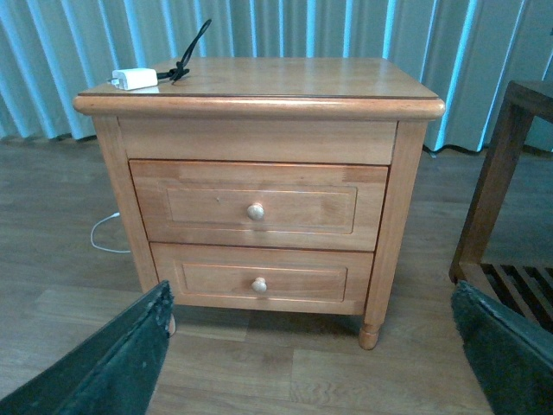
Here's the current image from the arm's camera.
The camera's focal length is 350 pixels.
Prompt: Find a round knob and give the pixel.
Response: (x=257, y=212)

Prompt: The dark wooden stand: more than 200 cm from the lens or not? Write 1 for yes and 0 for no.
Response: 0

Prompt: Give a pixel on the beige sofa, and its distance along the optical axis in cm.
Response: I can't spot any beige sofa.

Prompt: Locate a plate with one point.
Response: I can't answer that: there isn't a plate in the photo.

Prompt: What distance separates the surface at (x=450, y=230) from the camera?
Response: 106.1 cm

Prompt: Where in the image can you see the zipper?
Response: I don't see the zipper anywhere in the frame.

